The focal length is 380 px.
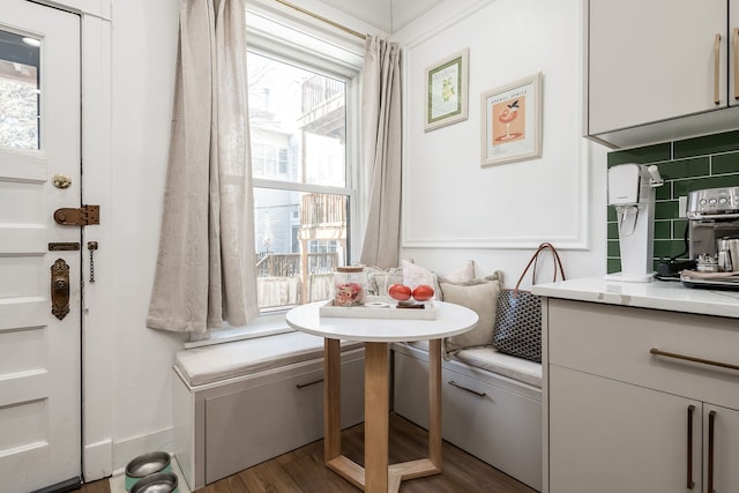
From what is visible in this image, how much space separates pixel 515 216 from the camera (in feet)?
6.79

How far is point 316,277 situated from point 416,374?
965mm

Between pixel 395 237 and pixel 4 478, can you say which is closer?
pixel 4 478

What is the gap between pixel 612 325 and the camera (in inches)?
43.5

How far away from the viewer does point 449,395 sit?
1.96m

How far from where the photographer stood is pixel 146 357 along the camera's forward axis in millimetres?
1844

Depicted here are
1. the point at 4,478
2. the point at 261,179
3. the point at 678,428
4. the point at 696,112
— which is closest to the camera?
the point at 678,428

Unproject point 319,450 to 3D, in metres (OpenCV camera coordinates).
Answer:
(-0.26, 1.04, 1.91)

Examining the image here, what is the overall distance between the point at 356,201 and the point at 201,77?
1325mm

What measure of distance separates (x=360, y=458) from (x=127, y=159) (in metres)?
1.84

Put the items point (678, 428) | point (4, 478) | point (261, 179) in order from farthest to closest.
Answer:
point (261, 179) → point (4, 478) → point (678, 428)

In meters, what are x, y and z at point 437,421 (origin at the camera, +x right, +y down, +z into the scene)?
(0.31, 0.79, 1.69)

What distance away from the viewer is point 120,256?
1.78m

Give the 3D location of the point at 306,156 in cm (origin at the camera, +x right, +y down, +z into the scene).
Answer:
(-44, -63, 262)

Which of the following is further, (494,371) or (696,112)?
(494,371)

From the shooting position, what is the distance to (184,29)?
182 centimetres

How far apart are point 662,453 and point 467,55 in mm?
2154

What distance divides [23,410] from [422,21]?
3049 millimetres

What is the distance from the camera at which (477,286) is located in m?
2.00

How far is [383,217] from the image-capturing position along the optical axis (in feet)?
8.77

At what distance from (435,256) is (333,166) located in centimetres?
100

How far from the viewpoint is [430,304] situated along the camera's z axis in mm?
1597

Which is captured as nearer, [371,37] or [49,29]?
[49,29]
